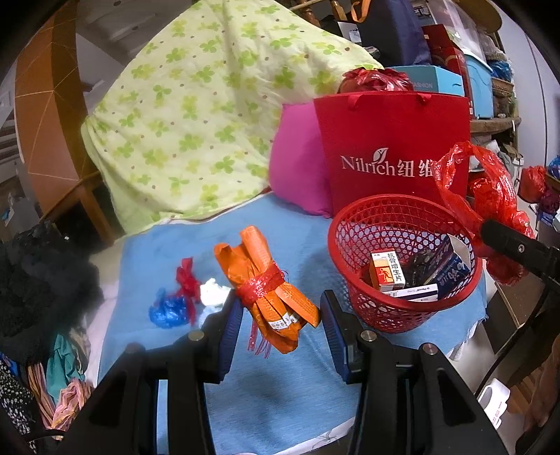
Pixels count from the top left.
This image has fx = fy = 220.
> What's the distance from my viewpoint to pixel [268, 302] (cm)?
Looks like 10.4 centimeters.
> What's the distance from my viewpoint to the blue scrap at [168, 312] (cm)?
Looks like 39.8 centimeters.
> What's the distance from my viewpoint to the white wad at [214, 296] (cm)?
Looks like 42.2 centimeters.
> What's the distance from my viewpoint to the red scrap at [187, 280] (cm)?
Looks like 49.2 centimeters.
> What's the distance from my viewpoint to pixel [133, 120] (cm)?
Looks like 80.5 centimeters.
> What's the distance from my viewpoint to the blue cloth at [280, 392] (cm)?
Looks like 26.1 centimeters.
